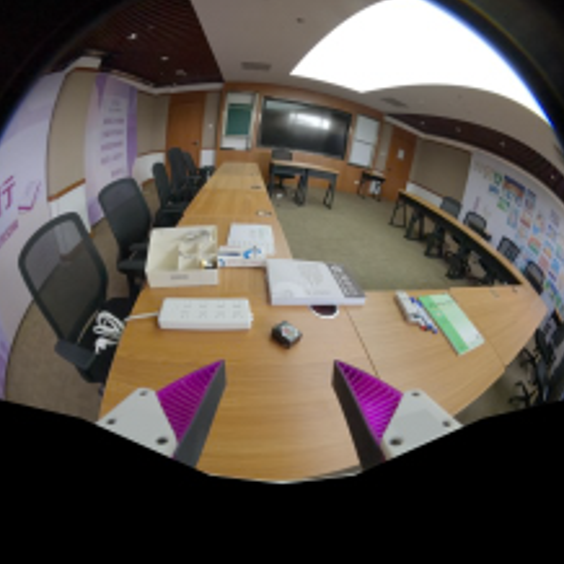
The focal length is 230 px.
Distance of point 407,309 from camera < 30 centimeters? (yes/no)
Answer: no
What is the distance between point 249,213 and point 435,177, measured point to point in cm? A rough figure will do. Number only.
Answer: 641
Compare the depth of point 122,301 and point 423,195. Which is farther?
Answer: point 423,195
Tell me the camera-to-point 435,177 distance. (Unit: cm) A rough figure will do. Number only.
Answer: 479
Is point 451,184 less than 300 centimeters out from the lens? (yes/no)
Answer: no
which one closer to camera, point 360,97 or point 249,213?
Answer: point 249,213
